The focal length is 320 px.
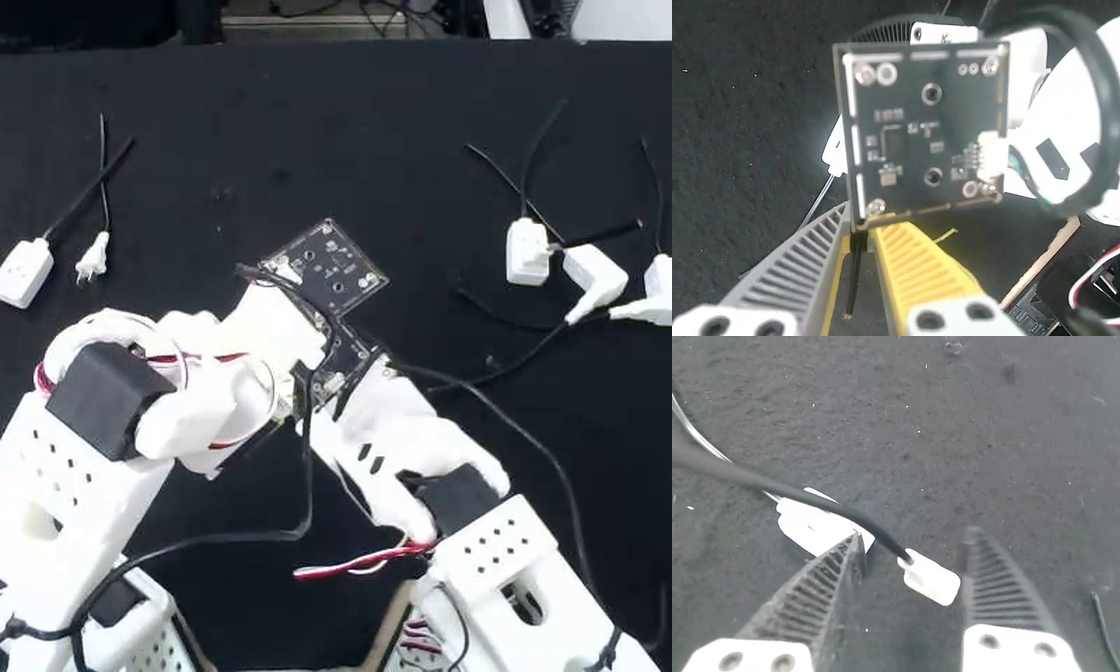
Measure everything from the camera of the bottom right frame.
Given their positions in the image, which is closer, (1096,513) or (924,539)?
(924,539)

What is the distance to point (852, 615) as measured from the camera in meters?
0.174

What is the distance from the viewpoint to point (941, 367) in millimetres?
254

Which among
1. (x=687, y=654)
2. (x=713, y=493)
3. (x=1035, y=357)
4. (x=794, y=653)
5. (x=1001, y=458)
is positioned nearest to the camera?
(x=794, y=653)

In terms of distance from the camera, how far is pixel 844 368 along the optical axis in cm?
23.2

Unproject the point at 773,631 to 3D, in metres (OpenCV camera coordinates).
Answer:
(-0.030, 0.033, 0.081)

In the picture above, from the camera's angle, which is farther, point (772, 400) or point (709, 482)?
point (772, 400)

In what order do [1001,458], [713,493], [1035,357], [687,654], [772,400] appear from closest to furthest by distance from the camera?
[687,654] < [713,493] < [772,400] < [1001,458] < [1035,357]

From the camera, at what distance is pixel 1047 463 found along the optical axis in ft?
0.796

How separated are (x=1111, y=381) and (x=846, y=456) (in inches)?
10.23

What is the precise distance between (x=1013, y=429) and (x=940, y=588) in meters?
0.157

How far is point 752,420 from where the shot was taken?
7.92 inches

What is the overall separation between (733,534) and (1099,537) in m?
0.242

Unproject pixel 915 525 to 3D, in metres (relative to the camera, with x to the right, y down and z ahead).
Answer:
(0.015, 0.016, 0.200)

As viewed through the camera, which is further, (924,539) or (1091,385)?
(1091,385)

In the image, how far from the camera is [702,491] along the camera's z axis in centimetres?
18.0

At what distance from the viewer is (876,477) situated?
207 millimetres

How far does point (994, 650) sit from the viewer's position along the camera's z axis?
0.241ft

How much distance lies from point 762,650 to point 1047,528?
0.667 ft

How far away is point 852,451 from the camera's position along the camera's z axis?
0.210 metres

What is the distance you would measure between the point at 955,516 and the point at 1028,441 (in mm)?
91

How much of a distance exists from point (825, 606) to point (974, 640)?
4.1 cm

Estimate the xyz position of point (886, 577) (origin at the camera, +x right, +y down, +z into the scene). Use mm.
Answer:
(-3, 46, 185)
